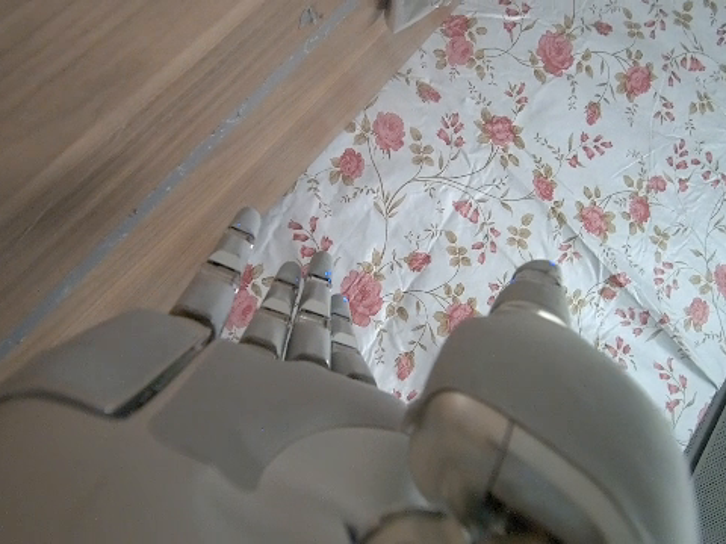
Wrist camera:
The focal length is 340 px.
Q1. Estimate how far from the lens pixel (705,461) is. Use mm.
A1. 1226 mm.

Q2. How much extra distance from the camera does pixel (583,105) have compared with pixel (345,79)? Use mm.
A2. 268 mm.

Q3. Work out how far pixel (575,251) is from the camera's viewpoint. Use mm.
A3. 659 mm.

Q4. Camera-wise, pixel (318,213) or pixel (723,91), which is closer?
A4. Pixel (318,213).

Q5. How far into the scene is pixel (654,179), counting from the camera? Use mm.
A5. 703 mm.

